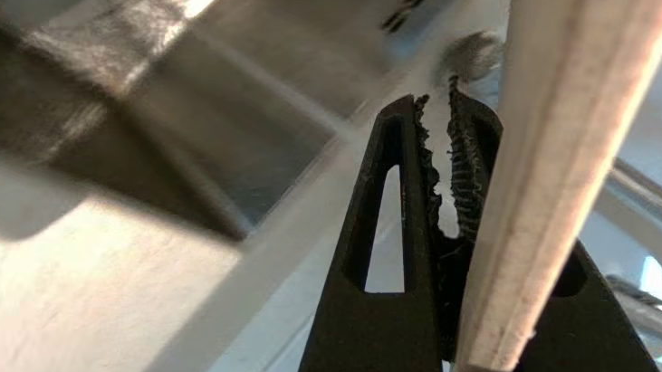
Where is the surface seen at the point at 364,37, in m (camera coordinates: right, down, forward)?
(0.030, -0.131, 0.508)

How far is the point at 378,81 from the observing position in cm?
51.7

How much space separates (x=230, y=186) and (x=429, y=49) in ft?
0.705

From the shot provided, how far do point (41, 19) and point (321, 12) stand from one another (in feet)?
0.726

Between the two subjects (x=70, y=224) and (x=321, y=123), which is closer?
(x=70, y=224)

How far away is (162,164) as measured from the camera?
19.30 inches

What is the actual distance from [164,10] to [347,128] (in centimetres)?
19.0

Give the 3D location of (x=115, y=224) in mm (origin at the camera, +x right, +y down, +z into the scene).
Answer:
(-123, 22, 351)

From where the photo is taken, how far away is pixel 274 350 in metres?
0.568

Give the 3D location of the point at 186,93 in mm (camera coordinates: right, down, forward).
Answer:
(-129, -83, 533)

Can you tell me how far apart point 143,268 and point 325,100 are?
0.205m

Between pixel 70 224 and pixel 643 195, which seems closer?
pixel 70 224

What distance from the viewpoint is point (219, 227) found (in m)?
0.479

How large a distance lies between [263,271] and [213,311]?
0.055 m

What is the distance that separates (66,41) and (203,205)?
165 mm

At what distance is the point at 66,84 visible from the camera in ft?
1.549

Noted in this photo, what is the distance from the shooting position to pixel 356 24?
20.06 inches

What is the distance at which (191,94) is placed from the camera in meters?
0.532

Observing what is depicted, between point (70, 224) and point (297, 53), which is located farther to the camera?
point (297, 53)

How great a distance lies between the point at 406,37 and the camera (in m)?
0.512

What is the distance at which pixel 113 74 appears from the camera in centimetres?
51.4
